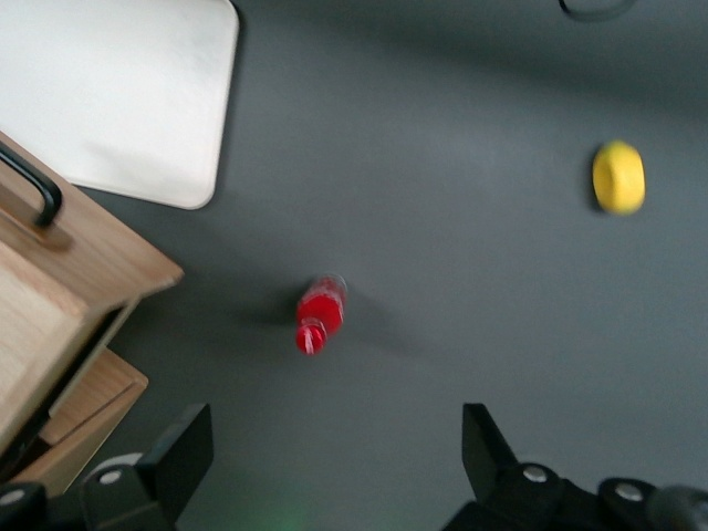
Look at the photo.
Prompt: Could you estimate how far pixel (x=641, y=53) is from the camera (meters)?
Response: About 0.530 m.

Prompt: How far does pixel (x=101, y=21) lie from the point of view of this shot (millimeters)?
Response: About 535 mm.

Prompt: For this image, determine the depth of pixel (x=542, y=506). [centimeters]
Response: About 8.6 cm.

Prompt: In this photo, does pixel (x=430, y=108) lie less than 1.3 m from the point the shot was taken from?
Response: Yes.

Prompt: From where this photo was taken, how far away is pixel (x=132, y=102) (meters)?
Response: About 0.553 m.

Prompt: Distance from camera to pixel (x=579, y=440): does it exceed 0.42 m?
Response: Yes.

